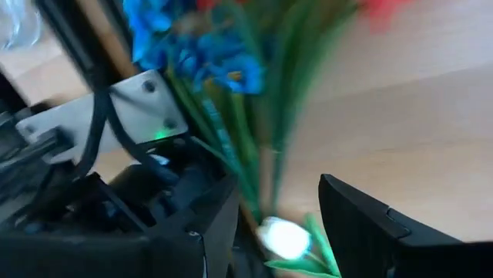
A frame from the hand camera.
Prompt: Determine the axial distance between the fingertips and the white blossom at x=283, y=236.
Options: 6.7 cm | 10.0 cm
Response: 10.0 cm

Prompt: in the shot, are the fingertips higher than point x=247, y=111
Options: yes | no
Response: no

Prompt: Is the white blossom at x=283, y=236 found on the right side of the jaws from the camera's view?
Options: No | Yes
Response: Yes

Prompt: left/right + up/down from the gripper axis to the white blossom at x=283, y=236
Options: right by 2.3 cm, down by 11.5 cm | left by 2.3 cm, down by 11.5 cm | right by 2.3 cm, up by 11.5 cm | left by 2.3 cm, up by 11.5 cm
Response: right by 2.3 cm, down by 11.5 cm

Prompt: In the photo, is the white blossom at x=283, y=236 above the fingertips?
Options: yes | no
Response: no

